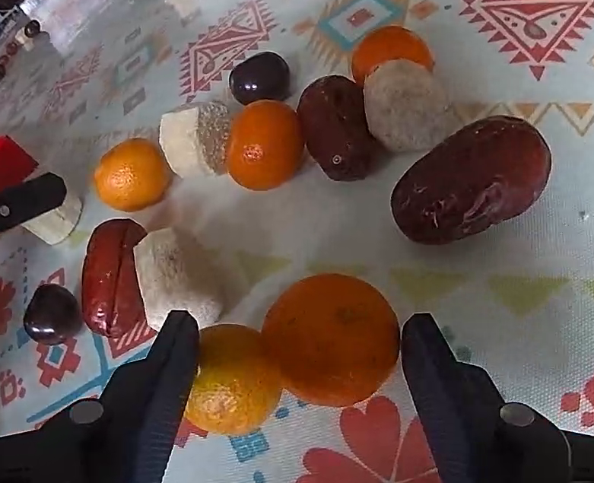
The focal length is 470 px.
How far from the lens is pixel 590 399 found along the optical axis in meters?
0.102

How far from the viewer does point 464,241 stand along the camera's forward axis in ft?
0.469

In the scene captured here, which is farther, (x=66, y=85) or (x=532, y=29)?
(x=66, y=85)

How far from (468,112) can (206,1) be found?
253mm

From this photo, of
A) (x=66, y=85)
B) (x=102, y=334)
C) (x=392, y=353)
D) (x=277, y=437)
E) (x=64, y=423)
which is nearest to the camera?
(x=64, y=423)

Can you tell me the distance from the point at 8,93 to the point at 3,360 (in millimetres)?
389

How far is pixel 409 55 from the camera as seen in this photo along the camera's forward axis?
0.163 m

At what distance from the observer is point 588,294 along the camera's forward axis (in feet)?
0.381

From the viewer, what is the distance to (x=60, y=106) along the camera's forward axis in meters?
0.347

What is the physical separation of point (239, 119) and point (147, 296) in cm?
7.4

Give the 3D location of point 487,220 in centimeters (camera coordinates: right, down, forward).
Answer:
(5.5, -0.5, 12.6)

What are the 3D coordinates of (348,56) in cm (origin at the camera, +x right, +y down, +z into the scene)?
(2.6, -9.0, 21.6)

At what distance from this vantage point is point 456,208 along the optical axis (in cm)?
12.5

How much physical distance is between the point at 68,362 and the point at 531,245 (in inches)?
7.64

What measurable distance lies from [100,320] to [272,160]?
0.092 m

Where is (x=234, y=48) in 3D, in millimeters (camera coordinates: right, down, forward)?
(-38, -117, 265)

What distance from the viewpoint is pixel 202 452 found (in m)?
0.144

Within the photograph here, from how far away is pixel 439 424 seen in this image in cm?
8.2

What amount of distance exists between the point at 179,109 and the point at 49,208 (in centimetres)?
8.8

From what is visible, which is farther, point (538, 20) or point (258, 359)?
point (538, 20)

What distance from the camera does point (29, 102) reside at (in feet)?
1.320

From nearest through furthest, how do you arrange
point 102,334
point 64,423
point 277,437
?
point 64,423, point 277,437, point 102,334

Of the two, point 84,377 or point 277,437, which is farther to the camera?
point 84,377
